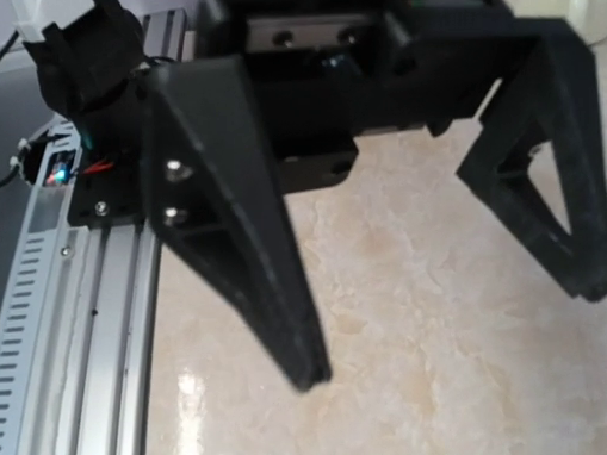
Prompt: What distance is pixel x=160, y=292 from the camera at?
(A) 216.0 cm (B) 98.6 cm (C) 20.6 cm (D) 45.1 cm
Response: (D)

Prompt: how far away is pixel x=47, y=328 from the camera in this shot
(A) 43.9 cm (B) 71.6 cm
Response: (A)

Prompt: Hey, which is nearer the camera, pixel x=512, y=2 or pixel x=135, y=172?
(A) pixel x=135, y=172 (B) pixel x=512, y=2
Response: (A)

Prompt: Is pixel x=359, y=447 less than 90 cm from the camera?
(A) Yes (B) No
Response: (A)

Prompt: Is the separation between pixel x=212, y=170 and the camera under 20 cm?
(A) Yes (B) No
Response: (A)

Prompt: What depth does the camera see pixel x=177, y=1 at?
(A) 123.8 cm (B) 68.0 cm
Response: (B)

